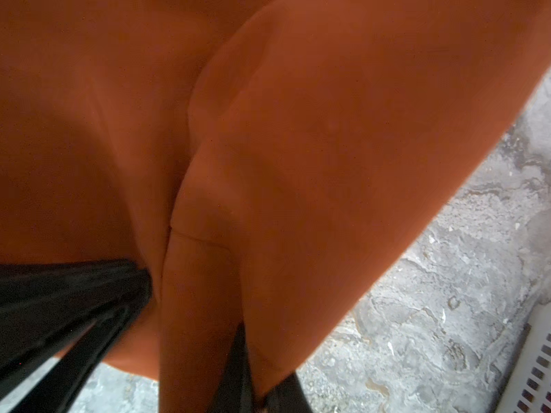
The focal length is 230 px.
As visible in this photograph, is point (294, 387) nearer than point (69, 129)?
Yes

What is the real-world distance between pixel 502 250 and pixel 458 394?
0.414ft

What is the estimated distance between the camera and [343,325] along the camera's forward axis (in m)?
0.169

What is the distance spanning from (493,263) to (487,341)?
70 mm

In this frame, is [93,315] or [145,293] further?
[145,293]

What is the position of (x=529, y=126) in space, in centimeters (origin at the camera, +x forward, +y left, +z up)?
(19.6, -20.2, 5.9)

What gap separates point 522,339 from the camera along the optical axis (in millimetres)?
235

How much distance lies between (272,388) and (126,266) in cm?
7.2

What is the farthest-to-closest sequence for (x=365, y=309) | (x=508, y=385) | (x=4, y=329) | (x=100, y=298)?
(x=508, y=385), (x=365, y=309), (x=100, y=298), (x=4, y=329)

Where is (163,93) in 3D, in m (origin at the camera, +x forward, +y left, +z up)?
(0.100, 0.050, 0.047)

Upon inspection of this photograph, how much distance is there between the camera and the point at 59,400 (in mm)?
70

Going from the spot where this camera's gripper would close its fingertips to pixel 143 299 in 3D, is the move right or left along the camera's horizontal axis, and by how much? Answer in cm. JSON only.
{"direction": "left", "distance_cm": 5.5}

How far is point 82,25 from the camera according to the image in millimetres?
86

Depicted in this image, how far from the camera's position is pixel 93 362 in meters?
0.083

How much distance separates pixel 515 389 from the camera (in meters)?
0.229

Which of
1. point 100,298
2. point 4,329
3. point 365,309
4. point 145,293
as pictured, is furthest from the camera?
point 365,309

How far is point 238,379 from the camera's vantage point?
0.065m

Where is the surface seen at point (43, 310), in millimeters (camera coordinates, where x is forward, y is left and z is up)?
(57, 61, -25)

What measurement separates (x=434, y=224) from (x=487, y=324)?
0.378 ft

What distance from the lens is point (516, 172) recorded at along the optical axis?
0.199m

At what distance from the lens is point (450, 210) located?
18.3 centimetres

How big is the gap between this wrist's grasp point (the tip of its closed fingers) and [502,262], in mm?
230

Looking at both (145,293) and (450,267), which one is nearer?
(145,293)

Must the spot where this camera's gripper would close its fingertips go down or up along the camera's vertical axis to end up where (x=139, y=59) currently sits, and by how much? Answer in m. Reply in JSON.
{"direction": "up", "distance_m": 0.108}

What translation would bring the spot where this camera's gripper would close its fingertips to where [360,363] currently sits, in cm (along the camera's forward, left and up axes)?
(8.4, -6.8, -6.1)

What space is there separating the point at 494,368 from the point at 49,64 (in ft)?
1.239

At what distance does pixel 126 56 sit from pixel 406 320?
23.6 cm
